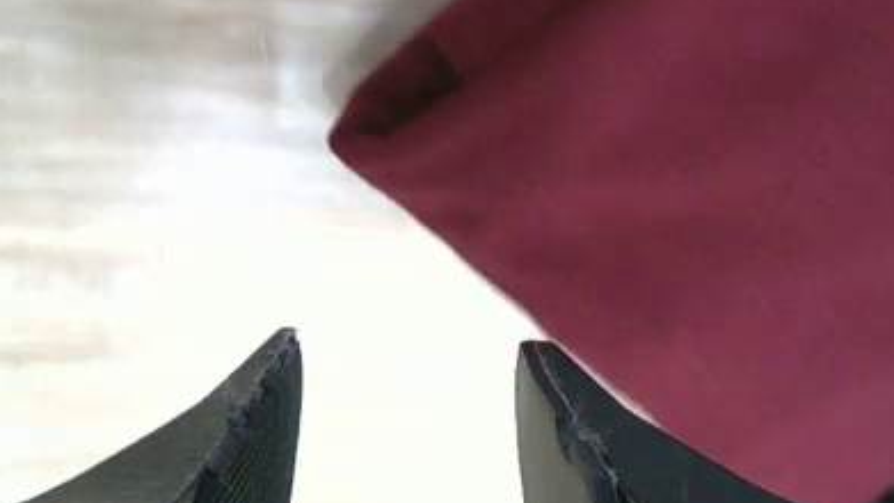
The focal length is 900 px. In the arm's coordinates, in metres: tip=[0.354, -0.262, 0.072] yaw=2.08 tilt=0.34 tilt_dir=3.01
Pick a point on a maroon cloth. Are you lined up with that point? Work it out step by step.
Maroon cloth: at (794, 129)
Going straight down, the gripper lands at: (359, 183)
Gap right in the image ≈ 0.102 m
Gap up in the image ≈ 0.005 m
Image right, in the arm's axes = (cos(yaw), sin(yaw)) = (cos(2.08), sin(2.08)) = (-0.487, 0.873)
Image up, in the arm's axes = (-sin(yaw), cos(yaw)) = (-0.873, -0.487)
Move = gap right × image right + gap up × image up = 0.102 × (-0.487, 0.873) + 0.005 × (-0.873, -0.487) = (-0.054, 0.087) m
Target = tip + move = (0.354, -0.262) + (-0.054, 0.087) = (0.300, -0.175) m
Distance to move = √((-0.054)² + 0.087²) = 0.102 m
Lined up (within 0.02 m)? 0.102 ≥ 0.02, so no
